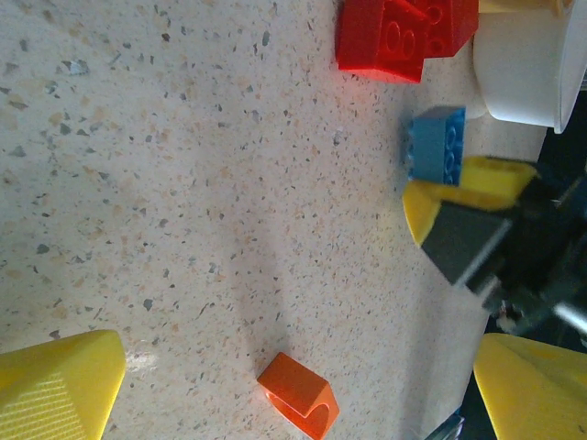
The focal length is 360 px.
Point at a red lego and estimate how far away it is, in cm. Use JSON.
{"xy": [383, 32], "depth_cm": 15.2}
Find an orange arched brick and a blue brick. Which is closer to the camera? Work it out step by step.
Orange arched brick: at (300, 394), depth ≈ 16.6 cm
Blue brick: at (437, 132), depth ≈ 21.4 cm
Depths: 16.6 < 21.4
Closer: orange arched brick
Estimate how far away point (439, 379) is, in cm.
48.7
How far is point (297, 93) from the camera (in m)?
0.152
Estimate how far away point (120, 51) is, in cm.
9.7
